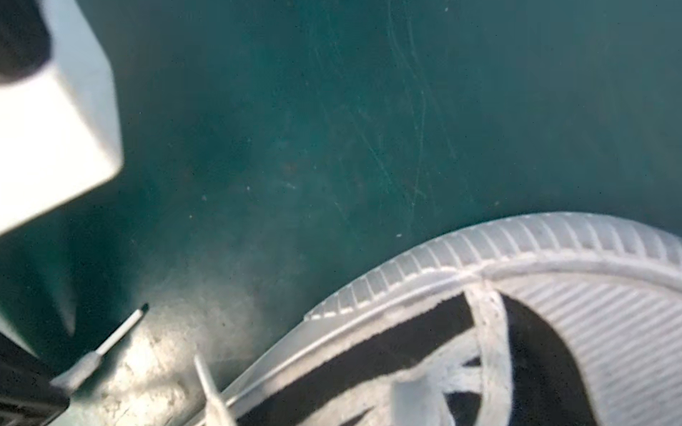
Could you figure out which of the point at (x=327, y=74) and the point at (x=330, y=418) is farther away?
[A] the point at (x=327, y=74)
[B] the point at (x=330, y=418)
[A] the point at (x=327, y=74)

From the point at (x=120, y=389), how far is the point at (x=443, y=150)?
[A] 27.9 cm
[B] 6.0 cm
[C] 12.9 cm
[C] 12.9 cm

The point at (x=443, y=150) — depth?
[A] 7.6 cm
[B] 15.1 cm
[B] 15.1 cm

Depth reading at the point at (x=9, y=409)?
[A] 23.9 cm
[B] 12.0 cm
[B] 12.0 cm

Can you tell how far the point at (x=615, y=96) is from the camera?
[A] 14.9 cm
[B] 8.7 cm
[A] 14.9 cm

Taking depth into account, what's the distance between the point at (x=615, y=96) and the point at (x=330, y=418)?
[A] 3.4 cm
[B] 7.8 cm
[C] 11.8 cm
[D] 5.2 cm
[C] 11.8 cm

Please tell me the depth of the point at (x=56, y=332) as seen from the camera.
[A] 9.7 cm
[B] 15.6 cm
[C] 25.3 cm
[D] 40.9 cm
[B] 15.6 cm

